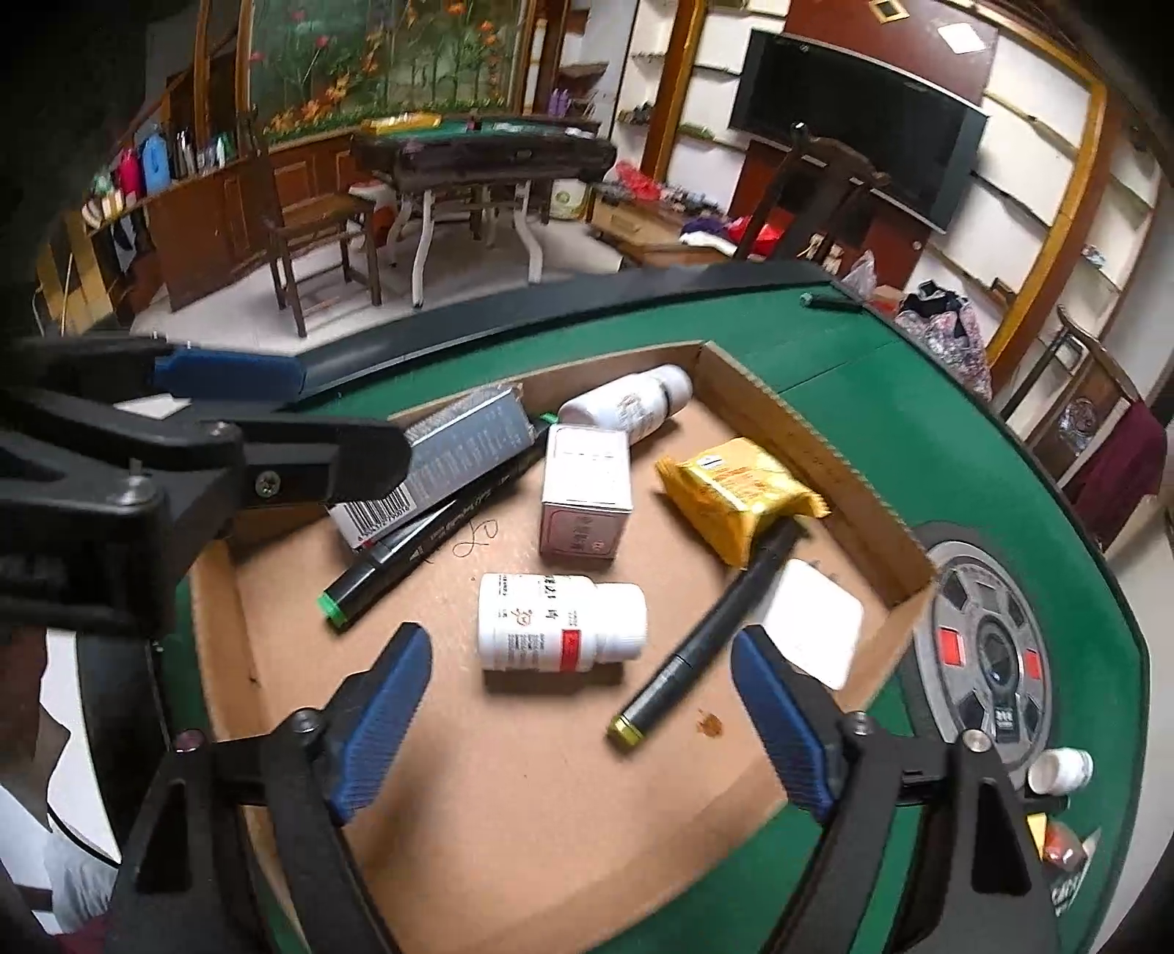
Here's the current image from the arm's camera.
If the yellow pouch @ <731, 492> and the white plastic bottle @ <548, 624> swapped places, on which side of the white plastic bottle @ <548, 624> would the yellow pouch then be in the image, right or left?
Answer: left
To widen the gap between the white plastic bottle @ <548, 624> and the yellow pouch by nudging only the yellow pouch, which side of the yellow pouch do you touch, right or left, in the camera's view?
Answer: left
